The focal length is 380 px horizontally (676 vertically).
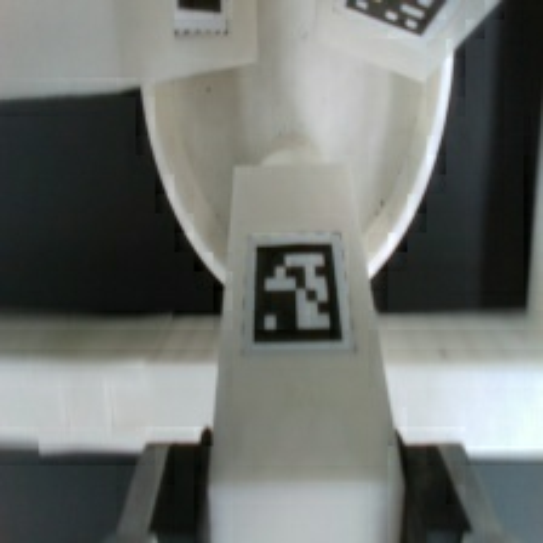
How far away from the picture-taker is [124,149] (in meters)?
0.17

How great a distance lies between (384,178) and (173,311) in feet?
0.33

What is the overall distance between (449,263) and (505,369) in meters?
0.03

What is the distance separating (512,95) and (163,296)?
0.15 meters

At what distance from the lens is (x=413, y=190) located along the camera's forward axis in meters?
0.12

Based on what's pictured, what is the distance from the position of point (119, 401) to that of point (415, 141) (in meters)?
0.12

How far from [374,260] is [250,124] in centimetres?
5.0

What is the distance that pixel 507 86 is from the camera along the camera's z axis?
0.476 ft

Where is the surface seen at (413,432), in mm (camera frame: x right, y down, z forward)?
(50, 34, 139)

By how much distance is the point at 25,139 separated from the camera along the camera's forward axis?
0.573 ft

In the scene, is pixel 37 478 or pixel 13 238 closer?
pixel 13 238

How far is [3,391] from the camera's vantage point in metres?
0.16

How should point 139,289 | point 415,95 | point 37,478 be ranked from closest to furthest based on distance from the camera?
point 415,95, point 139,289, point 37,478

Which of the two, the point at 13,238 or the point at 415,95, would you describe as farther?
the point at 13,238

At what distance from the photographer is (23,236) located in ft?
0.60

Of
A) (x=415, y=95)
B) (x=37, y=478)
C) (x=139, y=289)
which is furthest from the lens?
(x=37, y=478)

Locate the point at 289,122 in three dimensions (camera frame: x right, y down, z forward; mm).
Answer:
(5, -28, 132)

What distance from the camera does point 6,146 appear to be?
0.18m

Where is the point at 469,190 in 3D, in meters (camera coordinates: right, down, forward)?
(0.077, -0.017, 0.153)

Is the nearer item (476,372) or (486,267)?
(476,372)

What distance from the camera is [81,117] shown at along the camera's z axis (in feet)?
0.56

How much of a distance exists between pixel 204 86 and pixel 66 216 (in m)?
0.09

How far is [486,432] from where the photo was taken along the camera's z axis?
13.6cm
